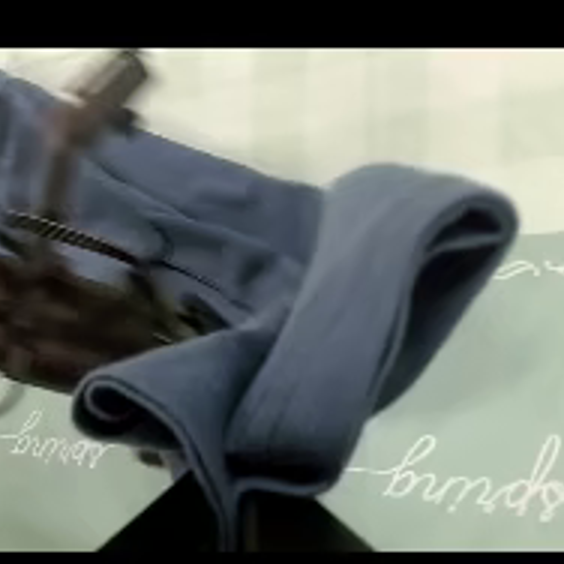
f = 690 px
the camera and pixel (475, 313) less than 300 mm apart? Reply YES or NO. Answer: NO
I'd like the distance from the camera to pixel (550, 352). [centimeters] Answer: About 37.7 cm
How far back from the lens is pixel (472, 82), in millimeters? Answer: About 417 mm
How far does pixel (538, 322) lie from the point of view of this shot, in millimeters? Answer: About 382 mm
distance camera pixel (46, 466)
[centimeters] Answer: About 53.1 cm
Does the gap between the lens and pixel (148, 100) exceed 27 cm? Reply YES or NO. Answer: YES
